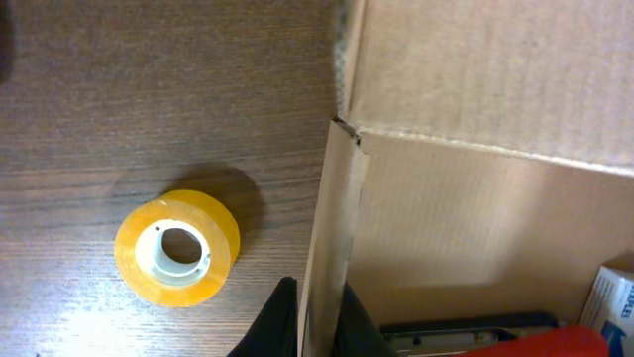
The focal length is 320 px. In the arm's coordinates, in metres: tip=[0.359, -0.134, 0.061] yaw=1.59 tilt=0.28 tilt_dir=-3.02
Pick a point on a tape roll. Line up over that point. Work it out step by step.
Tape roll: pixel (174, 284)
Where the gripper would land: (314, 293)
Gap right in the picture ≈ -0.070 m
Gap up in the picture ≈ -0.029 m, ignoring height (the point only appears above the landing spot because of the viewpoint)
Picture right, in the arm's axes = (cos(yaw), sin(yaw)) = (cos(1.59), sin(1.59)) = (-0.019, 1.000)
Picture up, in the arm's axes = (-sin(yaw), cos(yaw)) = (-1.000, -0.019)
Move = gap right × picture right + gap up × picture up = -0.070 × (-0.019, 1.000) + (-0.029) × (-1.000, -0.019) = (0.030, -0.069) m
New position = tip + move = (0.359, -0.134) + (0.030, -0.069) = (0.389, -0.203) m
Distance to move = √(0.030² + (-0.069)²) = 0.075 m
Lined up before the move (within 0.02 m)? 0.075 ≥ 0.02, so no
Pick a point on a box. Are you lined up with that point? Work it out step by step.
Box: pixel (474, 213)
Where the gripper would land: (314, 293)
Gap right in the picture ≈ 0.076 m
Gap up in the picture ≈ 0.006 m
Picture right, in the arm's axes = (cos(yaw), sin(yaw)) = (cos(1.59), sin(1.59)) = (-0.019, 1.000)
Picture up, in the arm's axes = (-sin(yaw), cos(yaw)) = (-1.000, -0.019)
Move = gap right × picture right + gap up × picture up = 0.076 × (-0.019, 1.000) + 0.006 × (-1.000, -0.019) = (-0.007, 0.076) m
New position = tip + move = (0.359, -0.134) + (-0.007, 0.076) = (0.352, -0.058) m
Distance to move = √((-0.007)² + 0.076²) = 0.076 m
Lined up (within 0.02 m)? 0.076 ≥ 0.02, so no
